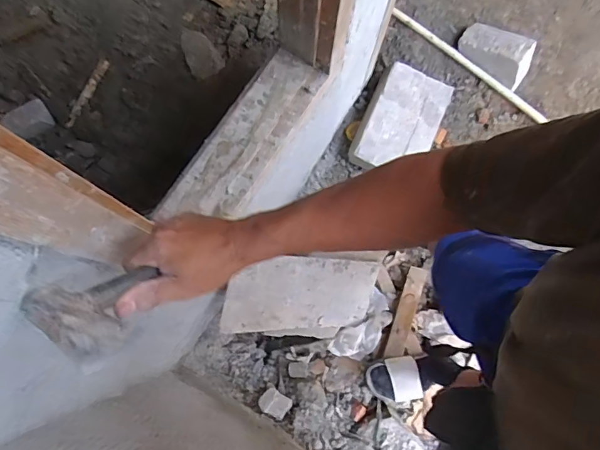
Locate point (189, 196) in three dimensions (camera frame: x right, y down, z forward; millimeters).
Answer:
(-181, -47, 745)

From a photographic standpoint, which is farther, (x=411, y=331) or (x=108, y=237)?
(x=411, y=331)

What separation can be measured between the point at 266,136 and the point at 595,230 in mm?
579

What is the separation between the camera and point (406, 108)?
1.221m

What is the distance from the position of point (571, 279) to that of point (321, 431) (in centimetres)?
97.5

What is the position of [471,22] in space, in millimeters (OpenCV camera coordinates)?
(532, -627, 1391)

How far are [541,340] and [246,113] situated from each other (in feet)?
1.902

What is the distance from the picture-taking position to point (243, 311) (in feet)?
3.339

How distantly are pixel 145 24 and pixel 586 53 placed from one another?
1337mm

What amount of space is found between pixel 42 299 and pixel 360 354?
0.973 m

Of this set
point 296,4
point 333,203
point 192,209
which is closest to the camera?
point 333,203

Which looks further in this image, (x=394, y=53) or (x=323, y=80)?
(x=394, y=53)

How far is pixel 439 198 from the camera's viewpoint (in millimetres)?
376

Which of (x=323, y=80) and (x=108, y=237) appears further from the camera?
(x=323, y=80)

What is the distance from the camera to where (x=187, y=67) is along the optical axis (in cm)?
130.1

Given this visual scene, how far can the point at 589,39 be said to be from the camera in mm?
1414

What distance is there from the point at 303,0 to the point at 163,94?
29.48 inches

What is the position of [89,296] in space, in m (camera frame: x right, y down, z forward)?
(-0.158, 0.053, 0.344)

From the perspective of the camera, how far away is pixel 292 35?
73.9 cm

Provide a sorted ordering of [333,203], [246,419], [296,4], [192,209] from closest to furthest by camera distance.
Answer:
[333,203] → [296,4] → [192,209] → [246,419]

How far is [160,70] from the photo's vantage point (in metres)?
1.302

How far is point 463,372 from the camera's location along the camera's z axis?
40.60 inches

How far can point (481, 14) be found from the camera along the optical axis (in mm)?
1394
